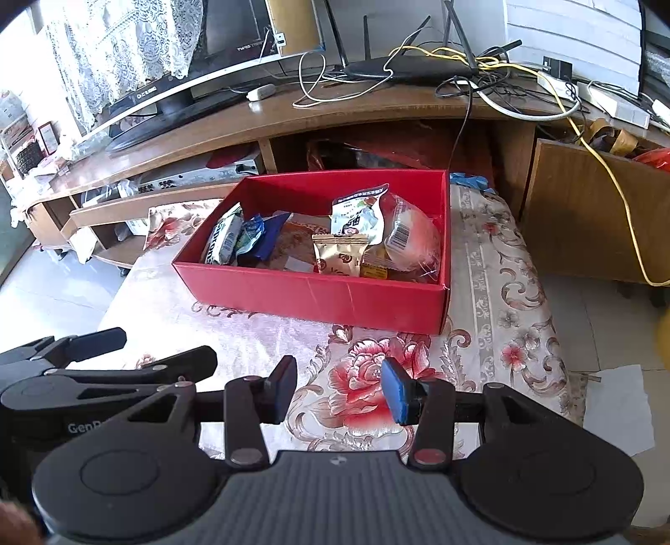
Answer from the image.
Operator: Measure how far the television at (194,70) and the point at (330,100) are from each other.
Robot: 15.6 in.
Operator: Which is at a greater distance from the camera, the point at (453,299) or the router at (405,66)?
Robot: The router at (405,66).
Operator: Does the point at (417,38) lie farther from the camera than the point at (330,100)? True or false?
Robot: True.
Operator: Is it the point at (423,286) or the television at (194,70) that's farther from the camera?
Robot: The television at (194,70).
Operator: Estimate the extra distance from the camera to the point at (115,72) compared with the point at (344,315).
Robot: 8.3 in.
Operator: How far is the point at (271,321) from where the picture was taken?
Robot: 12.8 in.
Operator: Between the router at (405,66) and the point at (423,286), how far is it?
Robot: 17.2 in.
